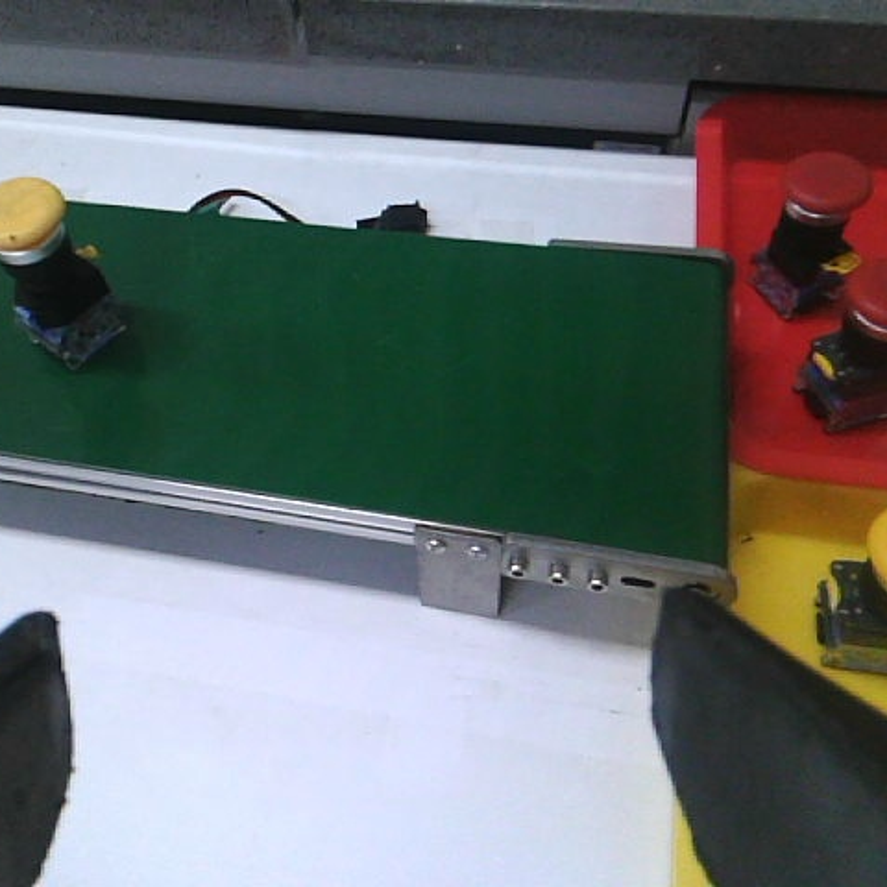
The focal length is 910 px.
how far forward must the claw go to be level with the small metal bracket @ x=457, y=558
[inches] -> Something like 8.2 inches.
Camera distance of the yellow button @ x=13, y=217? [inches] -> The camera is 13.3 inches from the yellow button @ x=13, y=217.
By how much, and which way, is the yellow button @ x=13, y=217 off to the side of the gripper? [inches] -> Maybe 5.1 inches left.
what depth is the red button @ x=826, y=183 at
[inches] -> Approximately 16.0 inches.
Shift needed to aim at the red button @ x=826, y=183, excluding any forward motion? [inches] -> Adjust 8.1 inches right and 1.1 inches up.
Tell me the sideways distance I'd have to cover to line up with the small metal bracket @ x=457, y=558. [inches] -> 1.4 inches right.
